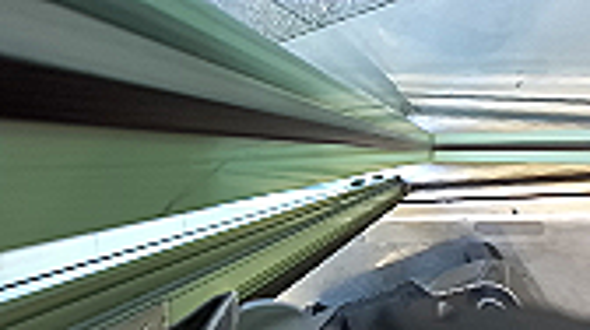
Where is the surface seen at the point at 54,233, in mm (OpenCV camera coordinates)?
(-115, 33, 153)

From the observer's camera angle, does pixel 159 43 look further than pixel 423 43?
No

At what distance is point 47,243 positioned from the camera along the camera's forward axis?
15.2cm

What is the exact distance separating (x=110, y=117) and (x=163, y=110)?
0.03m

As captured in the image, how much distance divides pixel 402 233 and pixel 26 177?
1.05 m

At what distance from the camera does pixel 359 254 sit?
1.12 metres

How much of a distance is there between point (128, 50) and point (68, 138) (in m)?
0.05

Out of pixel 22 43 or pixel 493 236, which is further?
pixel 493 236

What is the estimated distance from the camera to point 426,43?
3.270 feet

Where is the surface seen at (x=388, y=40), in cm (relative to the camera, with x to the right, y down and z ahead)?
(31.3, -41.7, 105.0)

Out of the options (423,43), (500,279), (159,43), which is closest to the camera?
(159,43)

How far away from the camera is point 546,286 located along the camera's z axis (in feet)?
2.81

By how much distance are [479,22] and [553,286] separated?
76.0 cm

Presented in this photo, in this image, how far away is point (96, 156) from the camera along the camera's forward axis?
0.16 metres

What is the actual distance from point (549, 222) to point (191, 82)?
101.4 centimetres

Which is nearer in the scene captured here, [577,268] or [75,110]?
[75,110]

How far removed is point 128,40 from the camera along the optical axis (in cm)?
15.4

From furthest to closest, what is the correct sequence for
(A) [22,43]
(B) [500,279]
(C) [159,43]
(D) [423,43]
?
(D) [423,43] → (B) [500,279] → (C) [159,43] → (A) [22,43]

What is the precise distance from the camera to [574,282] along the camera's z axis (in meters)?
0.84

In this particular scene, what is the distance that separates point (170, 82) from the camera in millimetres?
174

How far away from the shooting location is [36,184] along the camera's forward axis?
144mm

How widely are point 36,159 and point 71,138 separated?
16 mm

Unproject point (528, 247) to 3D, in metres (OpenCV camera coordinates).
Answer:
(0.651, 0.226, 0.878)
